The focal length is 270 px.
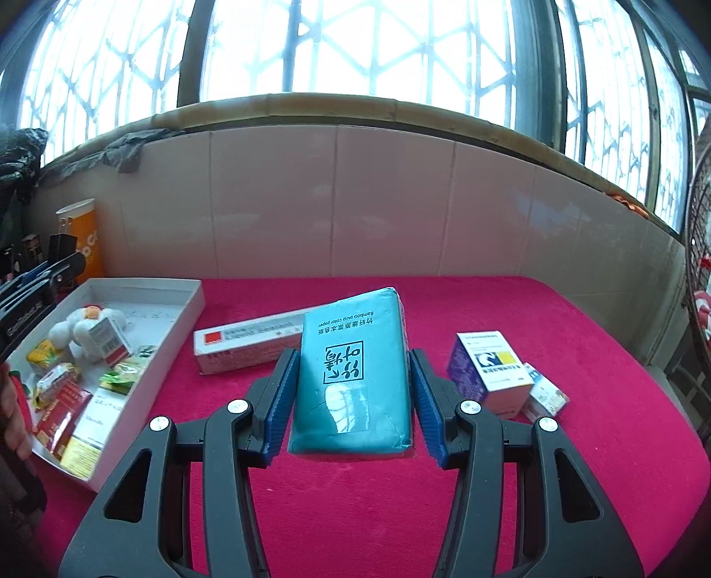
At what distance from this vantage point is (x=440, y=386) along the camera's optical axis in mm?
85

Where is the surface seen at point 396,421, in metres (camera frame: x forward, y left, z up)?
(0.082, -0.014, -0.043)

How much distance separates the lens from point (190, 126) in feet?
1.143

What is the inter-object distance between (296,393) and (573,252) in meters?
0.763

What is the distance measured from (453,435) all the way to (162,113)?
0.570m

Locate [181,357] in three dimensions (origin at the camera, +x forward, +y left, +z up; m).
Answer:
(0.271, 0.201, -0.078)

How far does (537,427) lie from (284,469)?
18.7 cm

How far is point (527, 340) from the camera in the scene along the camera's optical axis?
33.7 cm

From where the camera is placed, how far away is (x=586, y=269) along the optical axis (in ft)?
1.909

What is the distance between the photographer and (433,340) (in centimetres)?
33.7

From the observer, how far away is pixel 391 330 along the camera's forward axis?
0.107 meters

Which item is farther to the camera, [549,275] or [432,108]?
[549,275]

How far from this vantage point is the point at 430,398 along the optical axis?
0.261ft

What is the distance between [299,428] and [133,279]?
1.381ft

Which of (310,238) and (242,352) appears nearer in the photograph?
(242,352)

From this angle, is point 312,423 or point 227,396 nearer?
point 312,423

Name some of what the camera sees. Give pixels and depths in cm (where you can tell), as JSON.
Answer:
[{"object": "purple-and-white box", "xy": [489, 369], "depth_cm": 21.3}, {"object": "long white sealant box", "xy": [249, 345], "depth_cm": 26.4}, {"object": "teal tissue pack", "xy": [353, 377], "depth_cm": 9.8}, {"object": "small box", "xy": [544, 395], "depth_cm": 21.1}, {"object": "plush toy", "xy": [77, 331]}, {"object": "tray", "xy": [186, 311], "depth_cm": 29.8}]

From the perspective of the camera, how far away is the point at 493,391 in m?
0.192
